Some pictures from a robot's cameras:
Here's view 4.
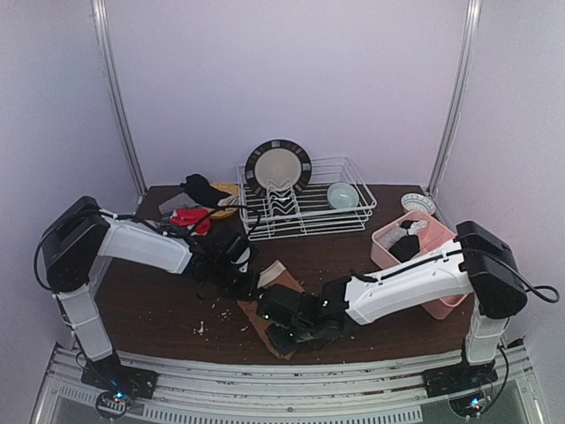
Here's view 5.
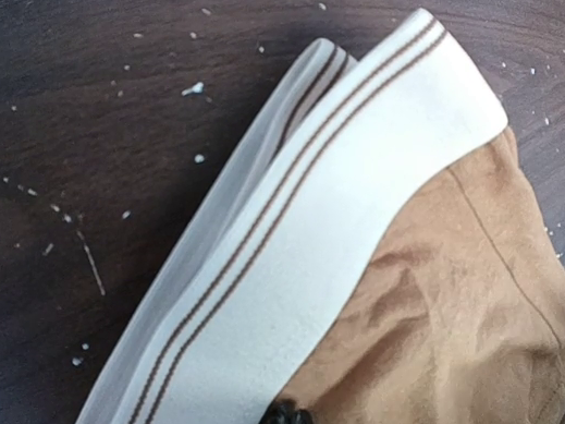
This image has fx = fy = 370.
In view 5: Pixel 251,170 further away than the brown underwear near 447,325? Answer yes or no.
no
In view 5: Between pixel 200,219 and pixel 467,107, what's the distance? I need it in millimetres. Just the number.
80
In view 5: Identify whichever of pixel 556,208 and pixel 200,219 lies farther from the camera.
pixel 556,208
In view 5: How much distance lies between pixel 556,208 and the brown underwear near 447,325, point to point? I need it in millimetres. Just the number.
97
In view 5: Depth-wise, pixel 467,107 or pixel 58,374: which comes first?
pixel 58,374
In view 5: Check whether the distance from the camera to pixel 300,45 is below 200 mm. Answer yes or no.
yes
